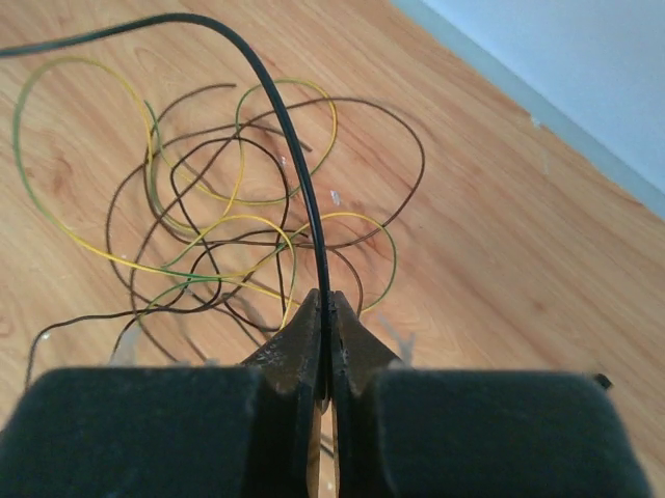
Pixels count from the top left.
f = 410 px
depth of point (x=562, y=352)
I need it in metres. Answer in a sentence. Point (x=562, y=352) lies at roughly 0.231 m from the camera.
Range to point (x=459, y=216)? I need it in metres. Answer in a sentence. Measured from the camera, point (x=459, y=216) is 0.248 m away.
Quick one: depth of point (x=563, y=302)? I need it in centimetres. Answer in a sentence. Measured from the camera, point (x=563, y=302) is 23.8 cm away.
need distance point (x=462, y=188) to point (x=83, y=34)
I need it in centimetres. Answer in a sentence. The straight-line distance between point (x=462, y=188) and point (x=83, y=34) is 27.3 cm.
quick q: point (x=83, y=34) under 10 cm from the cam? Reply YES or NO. NO
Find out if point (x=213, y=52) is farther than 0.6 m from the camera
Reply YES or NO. NO
